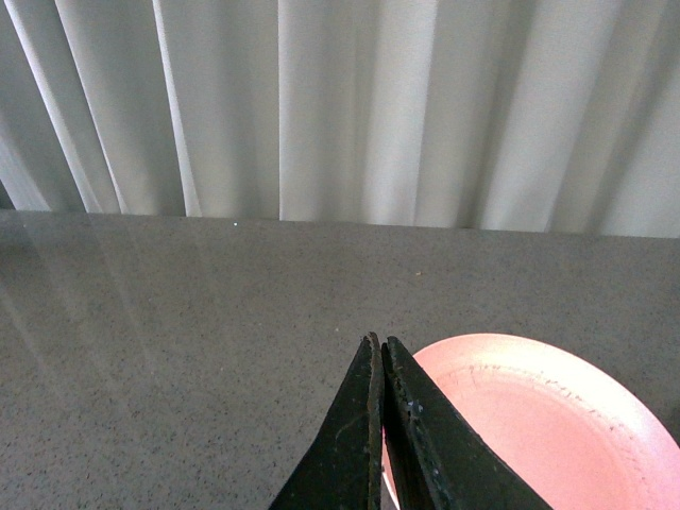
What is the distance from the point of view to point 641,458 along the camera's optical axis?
1.062ft

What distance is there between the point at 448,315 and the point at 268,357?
0.674ft

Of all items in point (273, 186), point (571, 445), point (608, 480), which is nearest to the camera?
point (608, 480)

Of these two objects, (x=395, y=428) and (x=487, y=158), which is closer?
(x=395, y=428)

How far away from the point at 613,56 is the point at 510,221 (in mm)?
234

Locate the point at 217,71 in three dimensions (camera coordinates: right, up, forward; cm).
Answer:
(-15.4, 24.0, 53.4)

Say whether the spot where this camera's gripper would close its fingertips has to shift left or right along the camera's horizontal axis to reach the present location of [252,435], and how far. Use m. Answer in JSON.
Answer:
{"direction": "left", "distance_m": 0.081}

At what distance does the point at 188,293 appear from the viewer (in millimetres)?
518

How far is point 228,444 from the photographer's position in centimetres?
34.5

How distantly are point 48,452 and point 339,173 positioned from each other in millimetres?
456

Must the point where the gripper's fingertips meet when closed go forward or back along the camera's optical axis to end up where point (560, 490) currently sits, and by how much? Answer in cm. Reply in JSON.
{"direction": "forward", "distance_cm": 20.7}

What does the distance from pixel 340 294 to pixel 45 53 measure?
48.0 cm

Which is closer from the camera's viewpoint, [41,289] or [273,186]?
[41,289]

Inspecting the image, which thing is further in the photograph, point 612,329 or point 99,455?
point 612,329

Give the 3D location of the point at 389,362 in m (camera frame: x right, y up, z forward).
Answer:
(0.010, -0.021, 0.087)

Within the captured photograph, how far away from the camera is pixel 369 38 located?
50.9 centimetres

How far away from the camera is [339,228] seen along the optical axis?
2.144ft

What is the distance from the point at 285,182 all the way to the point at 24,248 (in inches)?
15.37

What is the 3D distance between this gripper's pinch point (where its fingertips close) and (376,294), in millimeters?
413

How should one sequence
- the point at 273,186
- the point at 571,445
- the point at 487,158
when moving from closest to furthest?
the point at 571,445, the point at 487,158, the point at 273,186

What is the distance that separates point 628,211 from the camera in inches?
23.86

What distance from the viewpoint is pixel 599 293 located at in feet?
1.686

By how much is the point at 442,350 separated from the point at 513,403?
0.248 ft

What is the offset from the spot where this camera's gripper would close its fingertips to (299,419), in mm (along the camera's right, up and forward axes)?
(-44, -115, 263)

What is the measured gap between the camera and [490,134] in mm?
564

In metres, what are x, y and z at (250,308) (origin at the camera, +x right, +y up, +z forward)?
(-0.103, -0.055, 0.492)

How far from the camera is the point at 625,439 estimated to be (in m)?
0.338
